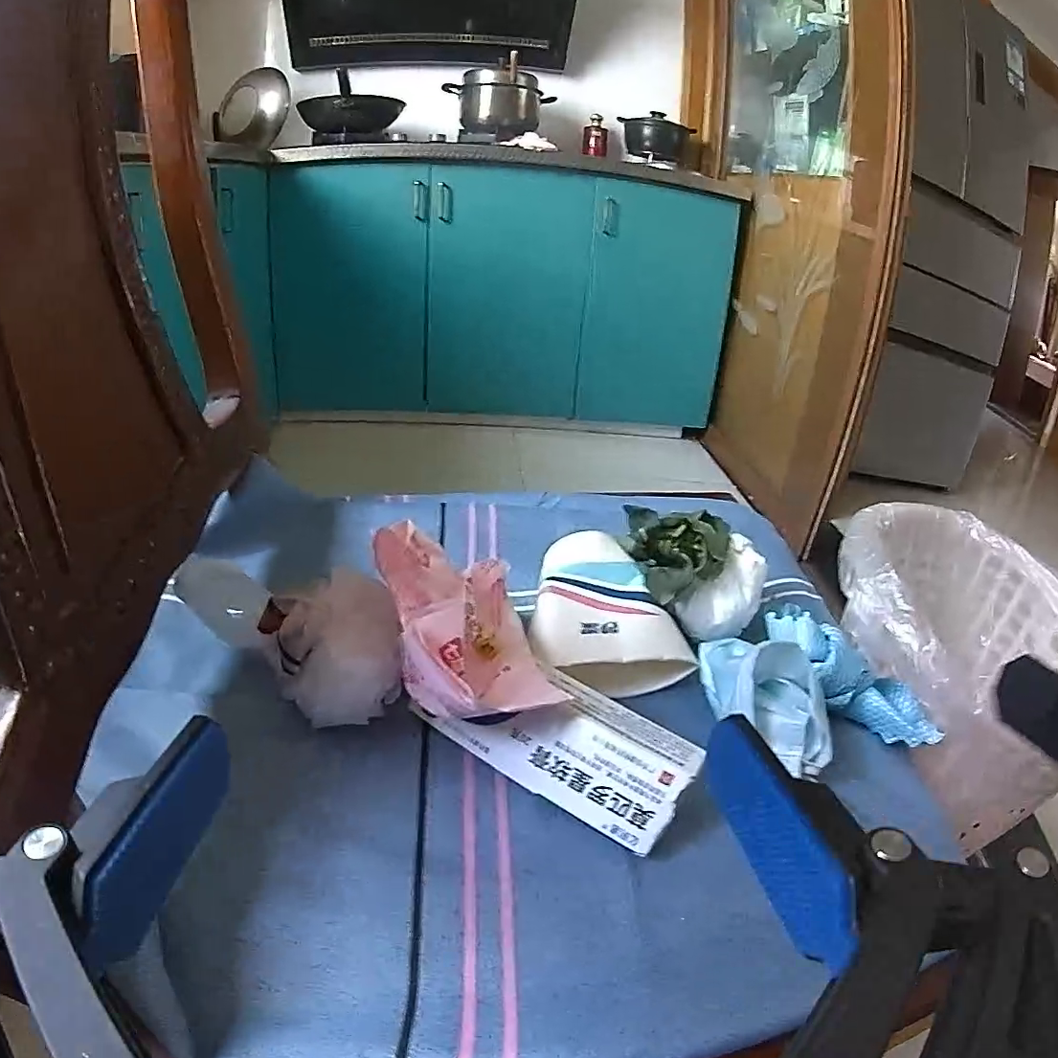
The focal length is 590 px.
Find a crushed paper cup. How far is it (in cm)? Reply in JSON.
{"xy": [608, 616], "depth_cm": 29.5}
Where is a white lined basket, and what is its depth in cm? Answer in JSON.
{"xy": [958, 611], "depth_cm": 39.7}
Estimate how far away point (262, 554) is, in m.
0.389
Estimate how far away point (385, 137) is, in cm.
132.2
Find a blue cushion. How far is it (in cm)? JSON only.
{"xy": [336, 898], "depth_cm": 20.0}
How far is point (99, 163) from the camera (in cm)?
19.6
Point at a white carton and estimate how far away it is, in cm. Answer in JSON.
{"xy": [574, 755], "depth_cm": 23.4}
